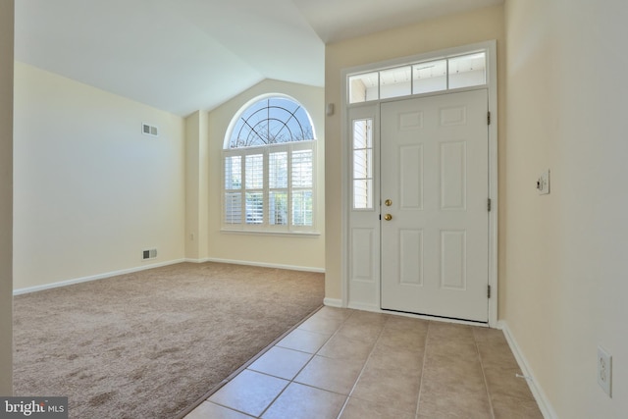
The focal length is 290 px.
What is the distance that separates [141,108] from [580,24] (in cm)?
560

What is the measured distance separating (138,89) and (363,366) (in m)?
5.01

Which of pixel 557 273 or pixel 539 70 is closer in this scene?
pixel 557 273

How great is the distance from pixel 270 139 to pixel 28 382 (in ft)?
14.5

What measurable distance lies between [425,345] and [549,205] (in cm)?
133

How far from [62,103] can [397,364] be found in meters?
5.08

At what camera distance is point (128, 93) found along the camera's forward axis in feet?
15.3

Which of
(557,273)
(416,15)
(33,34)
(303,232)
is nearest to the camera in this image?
(557,273)

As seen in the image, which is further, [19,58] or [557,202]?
[19,58]

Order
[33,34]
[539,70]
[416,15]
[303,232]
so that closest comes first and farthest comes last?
1. [539,70]
2. [416,15]
3. [33,34]
4. [303,232]

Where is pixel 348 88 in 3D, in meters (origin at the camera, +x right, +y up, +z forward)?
(0.37, 1.27, 3.08)

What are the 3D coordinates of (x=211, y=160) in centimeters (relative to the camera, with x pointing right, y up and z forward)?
(-203, 97, 583)

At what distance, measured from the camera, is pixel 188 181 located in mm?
5781

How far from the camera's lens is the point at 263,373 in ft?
6.06

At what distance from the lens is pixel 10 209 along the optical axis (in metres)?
0.96

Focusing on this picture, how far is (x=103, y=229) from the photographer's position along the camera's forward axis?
4.47 metres

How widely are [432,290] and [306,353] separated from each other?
136cm

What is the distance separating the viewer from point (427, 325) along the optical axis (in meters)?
2.63

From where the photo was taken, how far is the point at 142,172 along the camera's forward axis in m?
5.02

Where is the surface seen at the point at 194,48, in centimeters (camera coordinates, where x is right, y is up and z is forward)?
(-164, 221, 404)

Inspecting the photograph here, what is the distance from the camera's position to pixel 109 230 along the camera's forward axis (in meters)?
4.55

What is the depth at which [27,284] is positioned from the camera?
3.67 metres

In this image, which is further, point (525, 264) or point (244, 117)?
point (244, 117)
